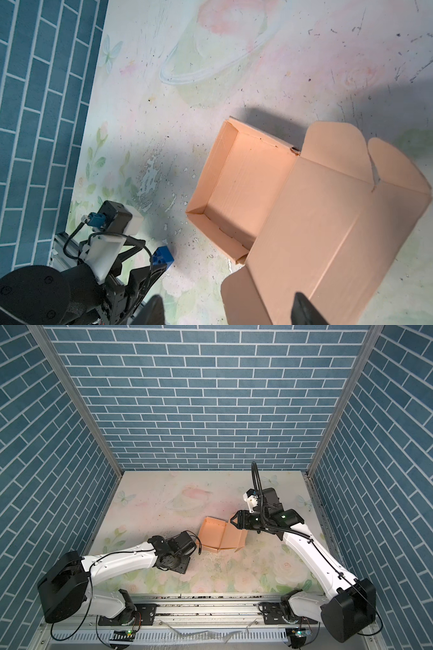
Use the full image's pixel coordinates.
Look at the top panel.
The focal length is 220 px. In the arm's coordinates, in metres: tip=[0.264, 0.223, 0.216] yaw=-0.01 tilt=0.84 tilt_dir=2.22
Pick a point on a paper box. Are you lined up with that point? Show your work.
Paper box: pixel (243, 185)
Where the gripper would land if lowered straight down: (298, 262)
Gap right in the image ≈ -0.099 m
Gap up in the image ≈ 0.080 m
Image right, in the arm's axes = (cos(yaw), sin(yaw)) = (cos(-0.01), sin(-0.01)) = (1.000, -0.010)
Image up, in the arm's axes = (-sin(yaw), cos(yaw)) = (0.010, 1.000)
Move = gap right × image right + gap up × image up = -0.099 × (1.000, -0.010) + 0.080 × (0.010, 1.000) = (-0.098, 0.081) m
Goal = tip + move = (0.264, 0.223) + (-0.098, 0.081) = (0.166, 0.304) m
Length of the move = √((-0.098)² + 0.081²) = 0.127 m
Lined up (within 0.02 m)? 0.127 ≥ 0.02, so no
